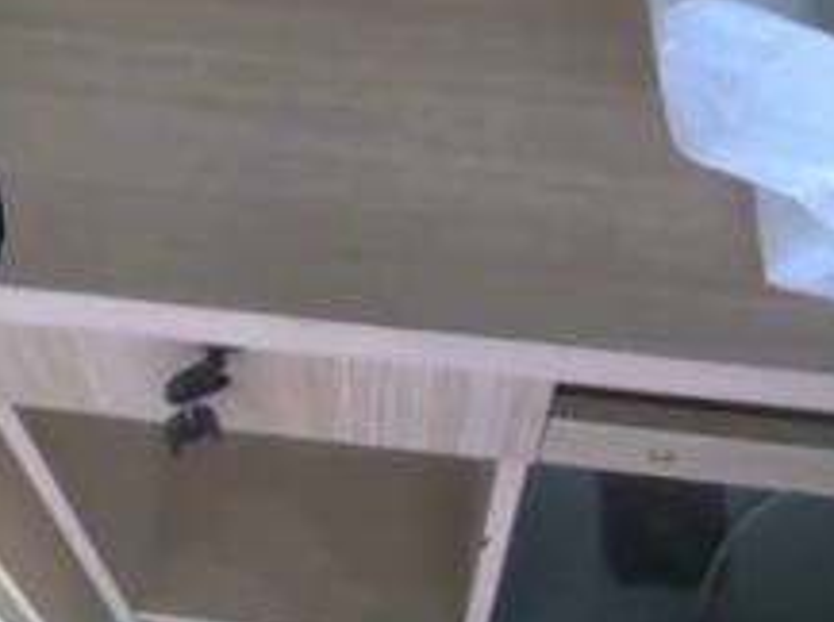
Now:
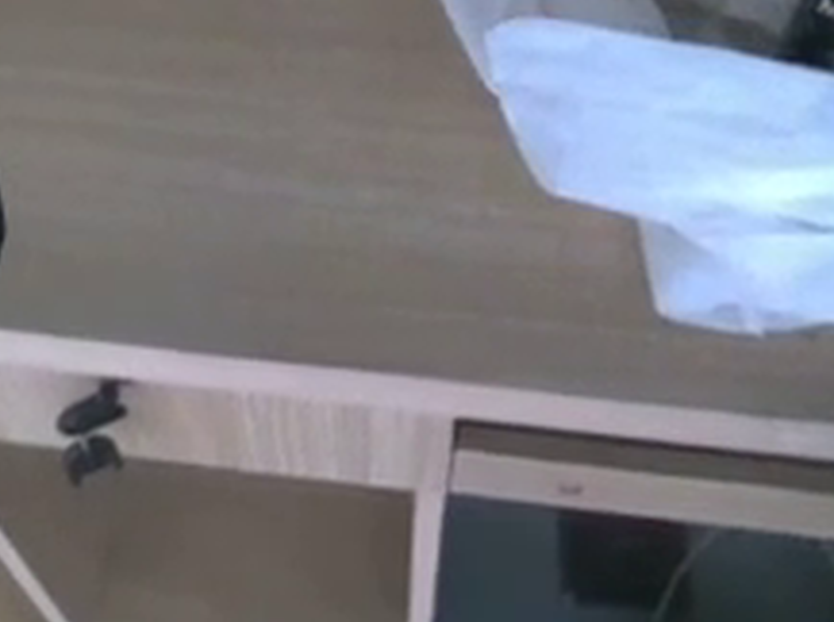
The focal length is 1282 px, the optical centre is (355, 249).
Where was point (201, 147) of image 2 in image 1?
[302, 118]
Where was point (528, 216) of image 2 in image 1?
[638, 186]
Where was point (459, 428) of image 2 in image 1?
[558, 393]
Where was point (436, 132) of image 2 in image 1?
[534, 103]
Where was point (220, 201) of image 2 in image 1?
[325, 171]
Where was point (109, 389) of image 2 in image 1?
[216, 357]
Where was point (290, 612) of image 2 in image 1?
[341, 589]
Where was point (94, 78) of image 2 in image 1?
[191, 50]
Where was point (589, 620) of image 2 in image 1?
[630, 598]
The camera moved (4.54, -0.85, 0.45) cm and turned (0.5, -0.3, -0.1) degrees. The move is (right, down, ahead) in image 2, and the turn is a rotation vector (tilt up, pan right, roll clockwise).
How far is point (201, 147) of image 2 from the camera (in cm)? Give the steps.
In image 1: (302, 118)
Lens distortion: small
Corrected for the turn = (302, 118) rotated by (-0.5, 0.3, 0.1) degrees = (309, 129)
Shift in x = 309 − 201 = 108 px
Pixels from centre = 309 − 355 = -46 px
Depth = (focal length × move right − pixels from centre × move ahead) ÷ shift = (1282 × 4.54 − (-46) × 0.45) ÷ 108 = (5820.28 − (-20.7)) ÷ 108 = 5840.98 ÷ 108 = 54.1 cm
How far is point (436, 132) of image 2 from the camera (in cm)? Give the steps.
In image 1: (534, 103)
Lens distortion: small
Corrected for the turn = (534, 103) rotated by (-0.5, 0.3, 0.1) degrees = (541, 115)
Shift in x = 541 − 436 = 105 px
Pixels from centre = 541 − 355 = 186 px
Depth = (focal length × move right − pixels from centre × move ahead) ÷ shift = (1282 × 4.54 − 186 × 0.45) ÷ 105 = (5820.28 − 83.7) ÷ 105 = 5736.58 ÷ 105 = 54.6 cm
